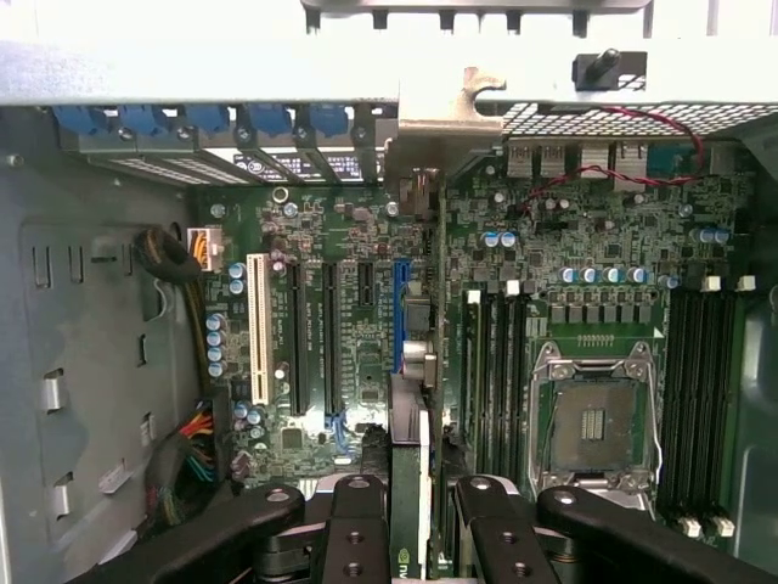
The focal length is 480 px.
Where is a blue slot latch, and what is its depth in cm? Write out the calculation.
Position in the image: (207, 118)
Edge pixels: (187, 118), (229, 118)
Apparent span = 229 - 187 = 42 px
Physical span: about 1.3 cm
Depth = focal length * physical span / apparent span = 480 * 1.3 / 42 = 14.9 cm
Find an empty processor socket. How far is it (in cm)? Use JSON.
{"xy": [591, 426], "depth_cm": 28.8}
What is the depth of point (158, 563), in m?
0.076
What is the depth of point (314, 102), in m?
0.127
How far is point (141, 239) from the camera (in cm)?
21.5
